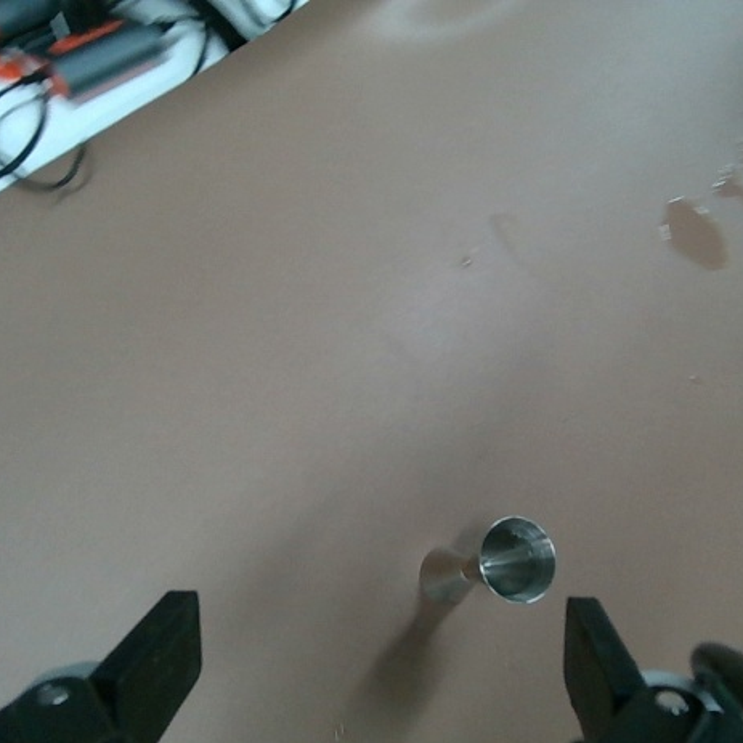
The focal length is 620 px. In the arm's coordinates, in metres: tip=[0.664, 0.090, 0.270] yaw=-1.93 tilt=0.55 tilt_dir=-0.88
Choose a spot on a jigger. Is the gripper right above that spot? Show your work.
Jigger: pixel (517, 560)
Where the gripper would land: (290, 636)
Error right in the picture ≈ 0.122 m
Error up in the picture ≈ 0.039 m
Picture right, in the arm's axes = (cos(yaw), sin(yaw)) = (cos(-1.93), sin(-1.93)) = (-0.352, -0.936)
Picture up, in the arm's axes = (-sin(yaw), cos(yaw)) = (0.936, -0.352)
Move = error right × picture right + error up × picture up = 0.122 × (-0.352, -0.936) + 0.039 × (0.936, -0.352) = (-0.006, -0.128) m
Target = tip + move = (0.664, 0.090) + (-0.006, -0.128) = (0.658, -0.038) m
Distance to move = √((-0.006)² + (-0.128)²) = 0.128 m
Lined up (within 0.02 m)? 0.128 ≥ 0.02, so no
